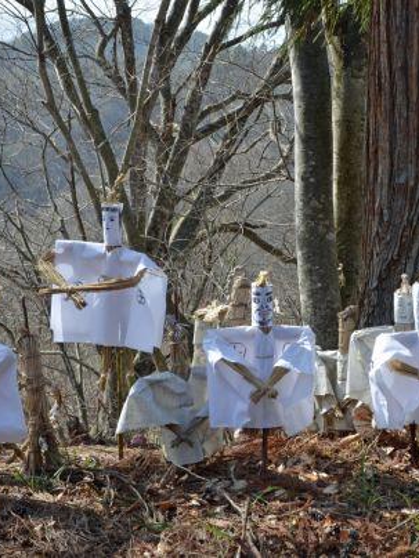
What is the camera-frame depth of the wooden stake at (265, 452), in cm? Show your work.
Edge pixels: (265, 428), (265, 471)
Real size parallel to the image plane: about 21.0 cm
Size in the image = 471 - 428 = 43 px
Focal length: about 810 px
Depth = focal length * real size / size in the image = 810 * 21.0 / 43 = 395.6 cm
